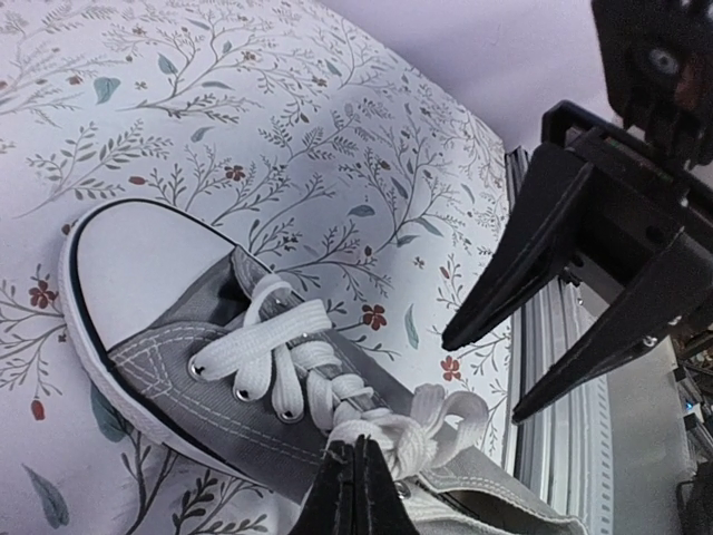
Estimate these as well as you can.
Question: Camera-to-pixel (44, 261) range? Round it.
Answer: 0.13 m.

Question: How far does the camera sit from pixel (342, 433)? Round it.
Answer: 0.10 m.

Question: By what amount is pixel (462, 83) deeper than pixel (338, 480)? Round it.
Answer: 0.50 m.

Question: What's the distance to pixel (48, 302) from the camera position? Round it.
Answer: 0.13 m.

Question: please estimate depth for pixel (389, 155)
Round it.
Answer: 0.34 m.

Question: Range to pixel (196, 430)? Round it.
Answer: 0.11 m.

